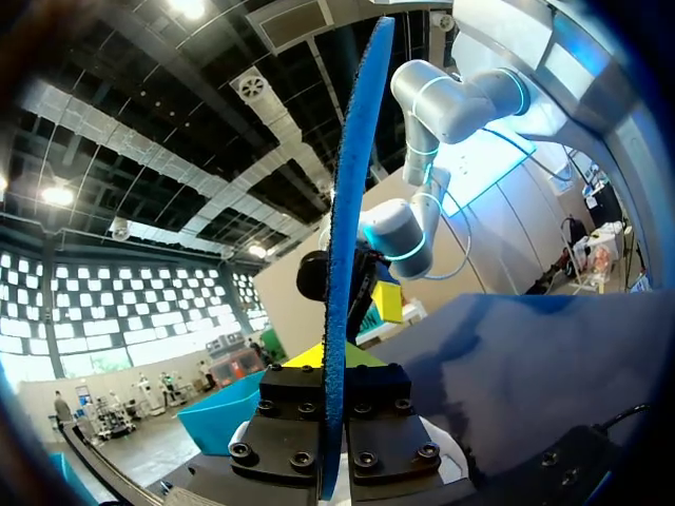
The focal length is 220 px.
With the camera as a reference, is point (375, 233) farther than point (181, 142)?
No

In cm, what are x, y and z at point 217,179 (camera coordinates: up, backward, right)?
(229.5, -557.2, -343.7)

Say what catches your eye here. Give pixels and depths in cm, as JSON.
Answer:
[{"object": "insole", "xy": [343, 265], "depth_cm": 6.3}]

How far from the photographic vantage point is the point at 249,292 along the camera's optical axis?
26.821 ft

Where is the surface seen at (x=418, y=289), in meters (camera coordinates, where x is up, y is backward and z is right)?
(-0.293, -2.001, 0.780)

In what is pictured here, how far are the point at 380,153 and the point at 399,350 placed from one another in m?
7.743

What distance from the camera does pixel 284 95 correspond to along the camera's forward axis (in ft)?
14.256

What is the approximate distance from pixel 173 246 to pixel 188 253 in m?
0.763

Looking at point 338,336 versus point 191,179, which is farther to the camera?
point 191,179

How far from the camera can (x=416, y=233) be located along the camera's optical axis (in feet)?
1.418

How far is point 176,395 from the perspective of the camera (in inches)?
181.37

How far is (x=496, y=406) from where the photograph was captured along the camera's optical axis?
0.182m

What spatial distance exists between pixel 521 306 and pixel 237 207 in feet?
25.246

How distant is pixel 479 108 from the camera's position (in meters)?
0.263

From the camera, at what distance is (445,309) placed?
83.3cm

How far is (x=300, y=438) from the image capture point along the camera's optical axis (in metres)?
0.052

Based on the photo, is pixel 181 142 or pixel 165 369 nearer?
pixel 181 142

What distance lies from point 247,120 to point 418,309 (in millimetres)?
5913
